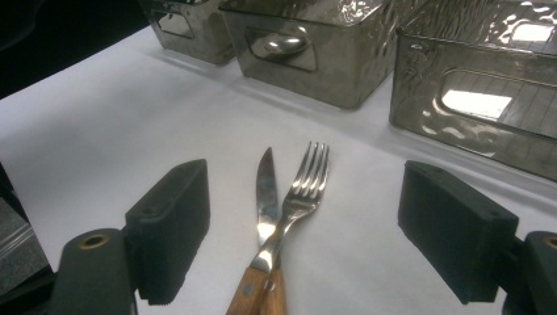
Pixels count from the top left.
Is the knife at (x=267, y=190) farther from the camera than the surface at (x=221, y=104)? Reply YES or NO.
=> NO
Quick one: depth of the surface at (x=233, y=260)? Reply in plain English.
=> It's roughly 179 millimetres from the lens.
The surface at (x=132, y=162) or the surface at (x=28, y=243), farther from camera? Reply in plain English.
=> The surface at (x=28, y=243) sits farther back.
